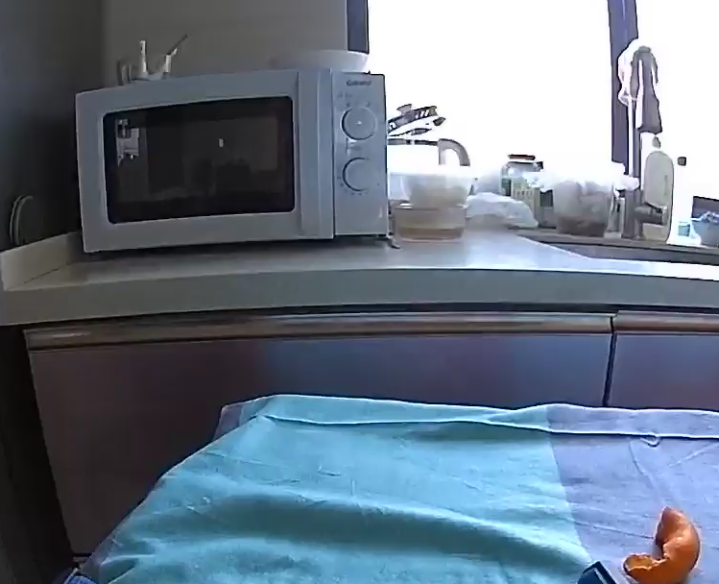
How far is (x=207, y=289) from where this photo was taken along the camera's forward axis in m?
0.641

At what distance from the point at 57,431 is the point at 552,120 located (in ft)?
4.087

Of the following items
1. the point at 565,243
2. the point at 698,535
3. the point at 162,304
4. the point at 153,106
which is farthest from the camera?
the point at 565,243

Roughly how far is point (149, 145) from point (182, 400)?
0.387 meters

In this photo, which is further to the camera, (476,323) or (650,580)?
(476,323)

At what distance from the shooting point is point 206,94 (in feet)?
2.601

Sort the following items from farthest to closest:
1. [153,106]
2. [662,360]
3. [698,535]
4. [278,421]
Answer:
[153,106]
[662,360]
[278,421]
[698,535]

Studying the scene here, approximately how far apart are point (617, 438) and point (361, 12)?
1114 millimetres

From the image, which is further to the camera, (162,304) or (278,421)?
(162,304)

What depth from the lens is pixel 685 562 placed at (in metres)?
0.237

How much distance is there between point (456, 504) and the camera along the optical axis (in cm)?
32.4

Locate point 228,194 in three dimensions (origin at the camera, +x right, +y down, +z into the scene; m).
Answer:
(-0.183, -0.143, 0.825)

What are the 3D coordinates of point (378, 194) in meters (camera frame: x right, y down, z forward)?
(0.028, -0.143, 0.859)

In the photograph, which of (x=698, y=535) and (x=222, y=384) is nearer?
(x=698, y=535)

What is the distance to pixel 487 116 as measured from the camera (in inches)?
52.45

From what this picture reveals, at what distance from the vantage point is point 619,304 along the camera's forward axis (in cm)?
70.4

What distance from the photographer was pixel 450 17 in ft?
4.232

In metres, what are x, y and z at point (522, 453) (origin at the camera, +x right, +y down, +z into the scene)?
(0.114, 0.108, 0.386)

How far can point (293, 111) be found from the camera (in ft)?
2.628

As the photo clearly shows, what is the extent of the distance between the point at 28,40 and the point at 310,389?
2.133 feet

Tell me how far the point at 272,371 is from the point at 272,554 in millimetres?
393

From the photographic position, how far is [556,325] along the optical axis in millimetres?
686

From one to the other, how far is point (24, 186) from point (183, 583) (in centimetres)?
68.2
